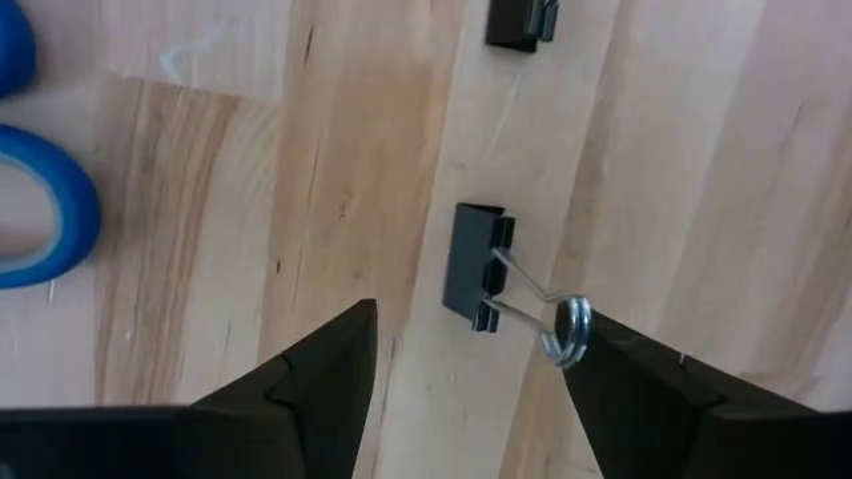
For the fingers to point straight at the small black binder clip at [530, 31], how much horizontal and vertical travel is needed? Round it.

Right by 1cm; up by 7cm

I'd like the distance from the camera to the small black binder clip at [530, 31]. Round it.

10cm

